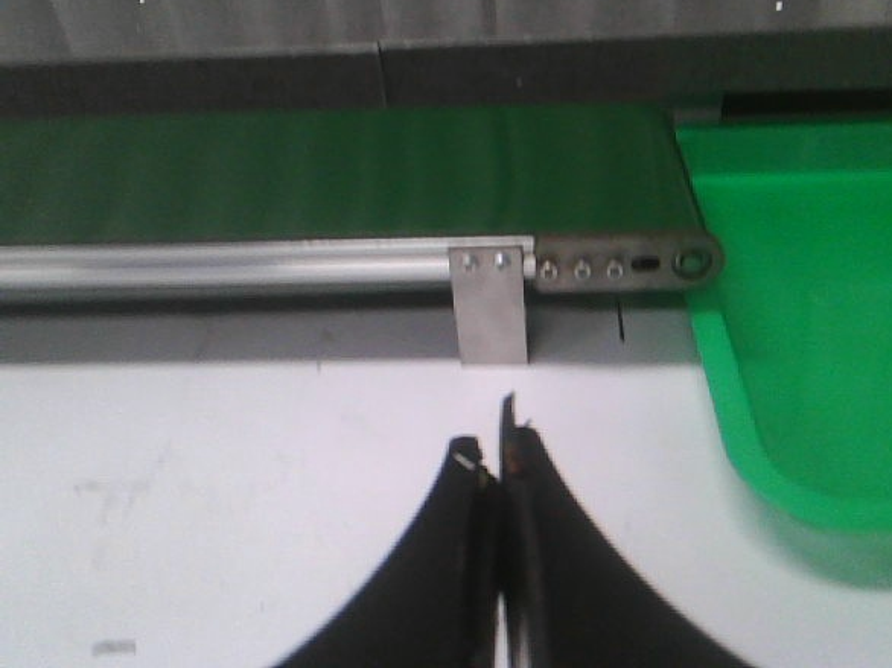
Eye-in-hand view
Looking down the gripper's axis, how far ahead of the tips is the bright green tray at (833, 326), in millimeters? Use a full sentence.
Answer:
Projected onto the approach axis, the distance from the fingertips to the bright green tray at (833, 326) comes to 252 millimeters.
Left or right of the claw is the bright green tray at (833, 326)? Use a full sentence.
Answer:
To bring the tool in line with the bright green tray at (833, 326), nudge it right.
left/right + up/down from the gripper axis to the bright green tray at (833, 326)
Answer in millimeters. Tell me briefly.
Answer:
It's 172 millimeters right and 82 millimeters down.
